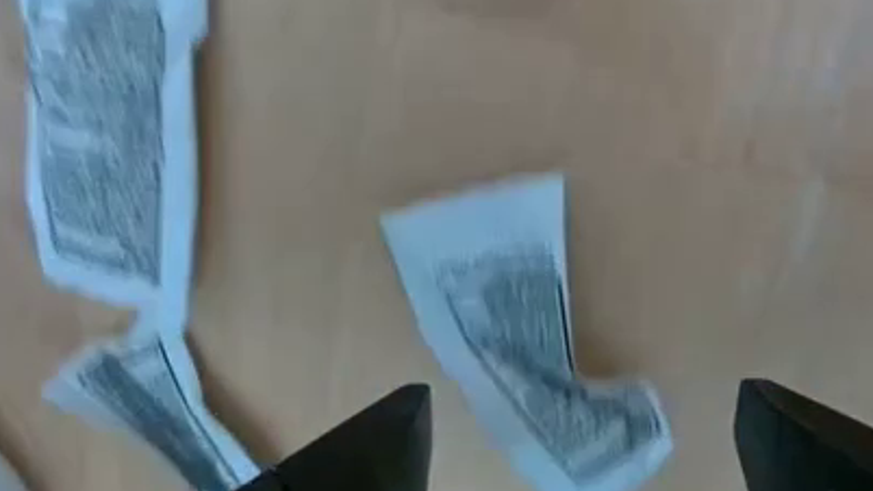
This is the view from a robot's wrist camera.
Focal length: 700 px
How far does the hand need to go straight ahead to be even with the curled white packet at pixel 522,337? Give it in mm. 11
